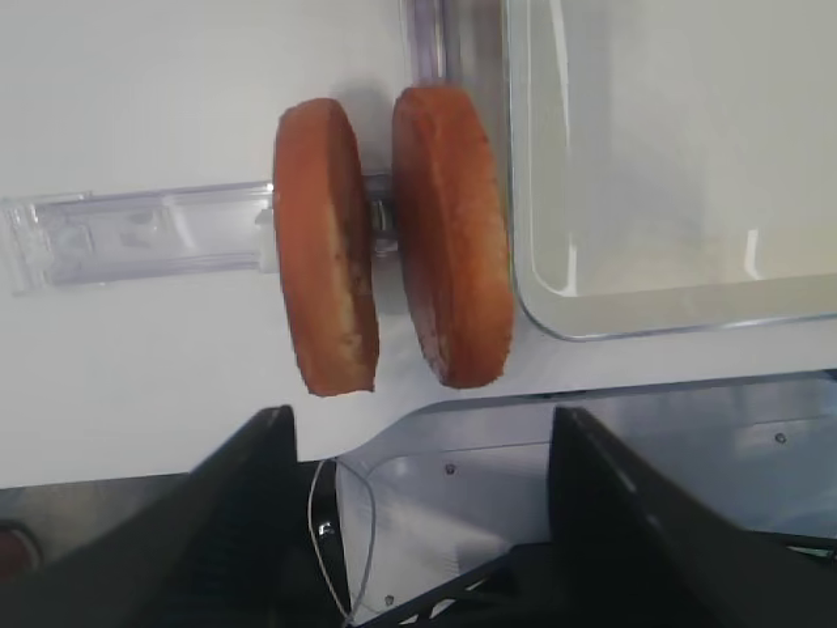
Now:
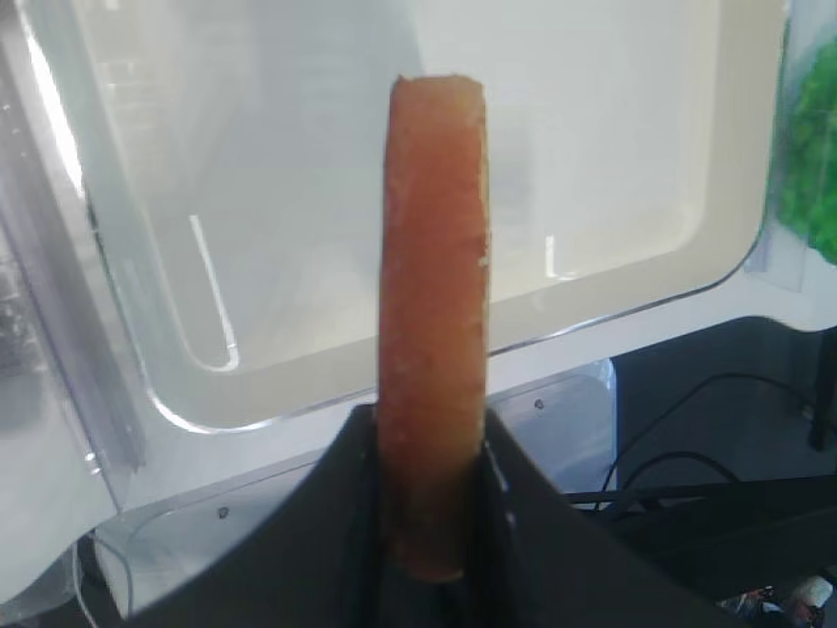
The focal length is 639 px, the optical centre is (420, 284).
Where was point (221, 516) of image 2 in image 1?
[449, 471]
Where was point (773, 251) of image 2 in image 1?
out of view
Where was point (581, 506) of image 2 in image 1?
[821, 552]
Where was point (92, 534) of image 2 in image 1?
[341, 460]
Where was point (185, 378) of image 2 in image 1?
[531, 292]
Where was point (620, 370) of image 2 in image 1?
out of view
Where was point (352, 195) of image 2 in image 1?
[711, 148]
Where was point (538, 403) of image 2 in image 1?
[779, 437]
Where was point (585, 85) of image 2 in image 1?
out of view
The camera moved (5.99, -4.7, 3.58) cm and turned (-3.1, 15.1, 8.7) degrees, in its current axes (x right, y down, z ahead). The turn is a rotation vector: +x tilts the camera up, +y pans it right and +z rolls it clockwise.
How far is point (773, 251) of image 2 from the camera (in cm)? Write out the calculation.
In image 1: out of view, so can't triangulate
Depth ≈ 30.2 cm
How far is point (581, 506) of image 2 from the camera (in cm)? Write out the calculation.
In image 1: (821, 552)
Lens distortion: small
Without the rotation = (821, 552) rotated by (3.1, -15.1, -8.7) degrees = (639, 440)
Shift in y = 440 - 506 = -66 px
Pixels from centre = 440 - 284 = 156 px
Depth = (focal length · move down - pixels from centre · move ahead) / shift = (639 · (-4.7) - 156 · 3.58) / (-66) = (-3003.3 - 558.48) / (-66) = -3561.78 / (-66) = 54.0 cm
